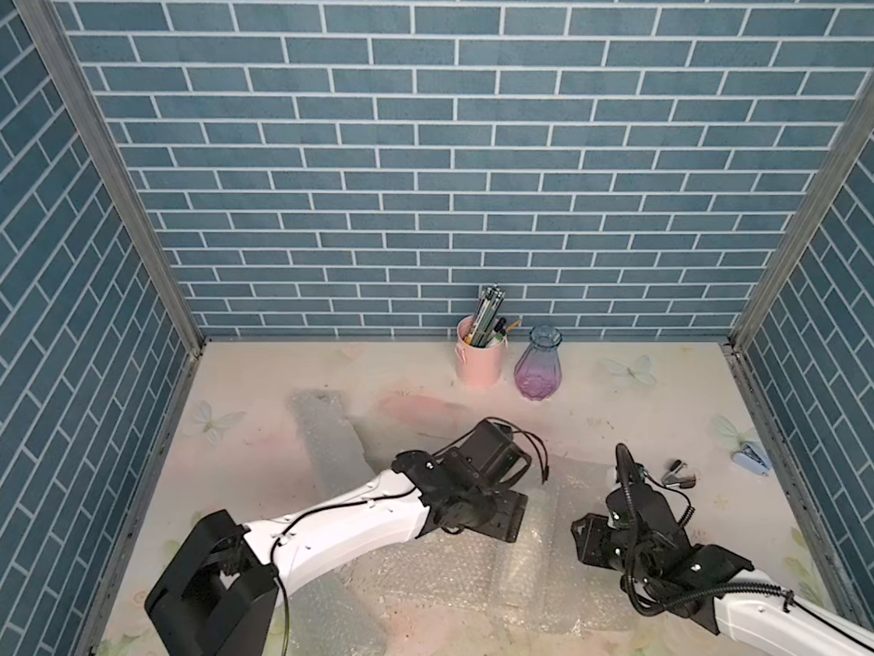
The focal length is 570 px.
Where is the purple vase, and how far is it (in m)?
(539, 368), 1.073 m
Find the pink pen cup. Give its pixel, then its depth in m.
(478, 366), 1.123 m
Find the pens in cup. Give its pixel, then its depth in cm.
(488, 328), 110.1 cm
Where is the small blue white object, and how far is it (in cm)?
(752, 457), 103.1 cm
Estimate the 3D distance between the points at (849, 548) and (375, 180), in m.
1.004
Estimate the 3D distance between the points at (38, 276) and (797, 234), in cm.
124.2
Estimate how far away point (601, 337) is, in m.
1.286
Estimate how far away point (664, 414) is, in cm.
111.7
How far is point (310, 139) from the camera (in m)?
0.932
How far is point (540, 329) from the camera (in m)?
1.065
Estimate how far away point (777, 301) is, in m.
1.159
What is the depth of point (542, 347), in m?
1.037
